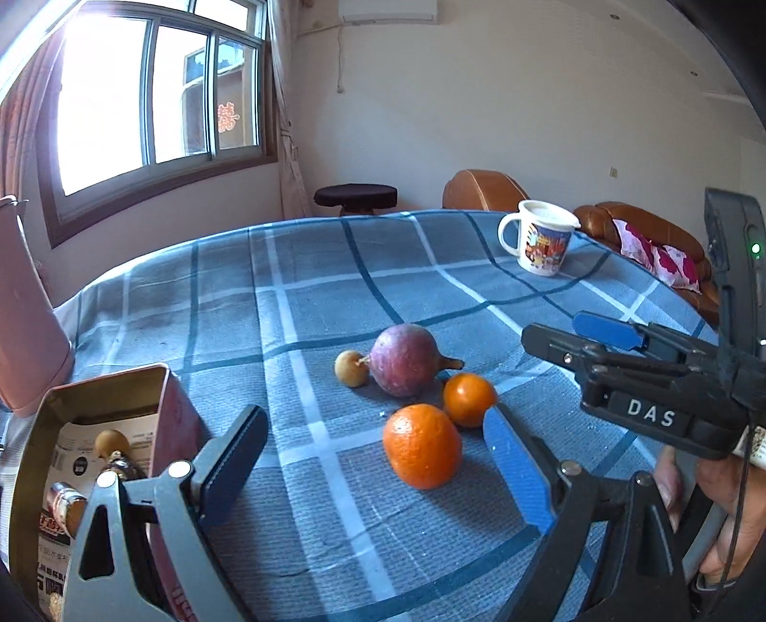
Q1. Switching sharp focus from the printed mug to the small tan fruit at [352, 370], should the focus distance move farther or nearer?
[1] farther
[2] nearer
A1. 2

Q2. If the printed mug is handed over to where the small tan fruit at [352, 370] sits, which way does it travel in the image, right or left?
[1] left
[2] right
A2. 1

Q3. If the aim is to nudge the printed mug so it ends up further from the large orange at [421, 441], should the gripper contact the printed mug on its left or right side from the camera's perspective?
[1] left
[2] right
A3. 1

Q4. Which would a lidar pulse from the camera bounce back from sooner: the purple fruit at [405, 359] or the printed mug?
[1] the purple fruit
[2] the printed mug
A4. 1

